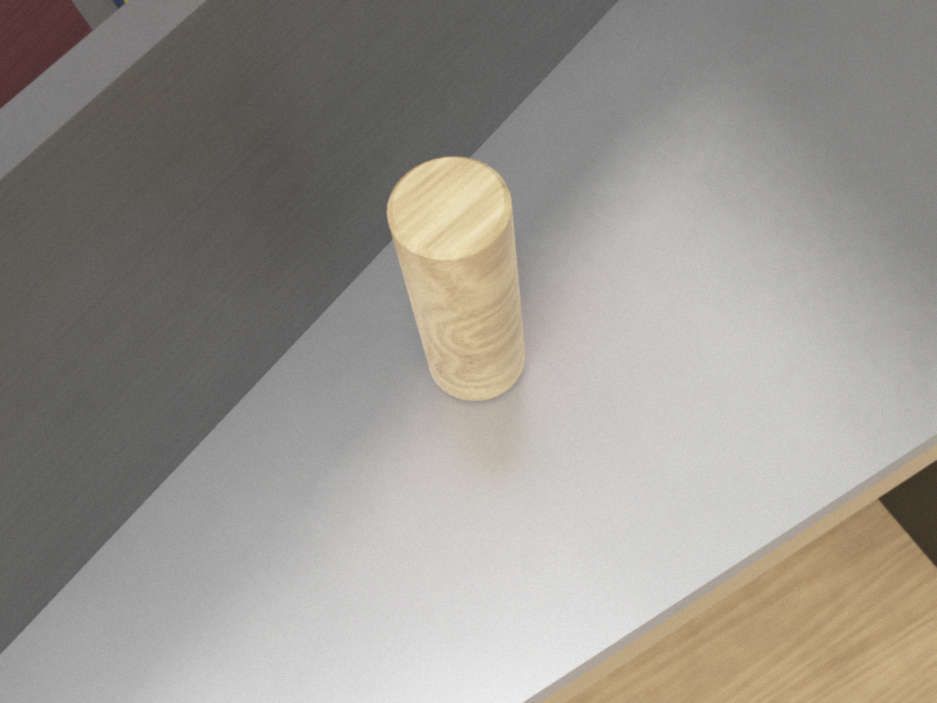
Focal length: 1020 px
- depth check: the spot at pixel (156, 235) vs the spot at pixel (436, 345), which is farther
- the spot at pixel (436, 345)
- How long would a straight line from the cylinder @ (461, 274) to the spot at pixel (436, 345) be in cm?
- Approximately 3.9 centimeters.
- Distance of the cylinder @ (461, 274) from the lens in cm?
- I'd say 22.7 centimeters.
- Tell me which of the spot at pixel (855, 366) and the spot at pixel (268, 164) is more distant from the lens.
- It's the spot at pixel (855, 366).
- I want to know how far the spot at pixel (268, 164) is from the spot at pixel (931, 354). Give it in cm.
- I'd say 18.6 centimeters.
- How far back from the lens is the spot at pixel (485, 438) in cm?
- It's roughly 28.3 centimeters from the lens.
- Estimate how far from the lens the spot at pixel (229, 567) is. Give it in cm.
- It's roughly 27.3 centimeters from the lens.
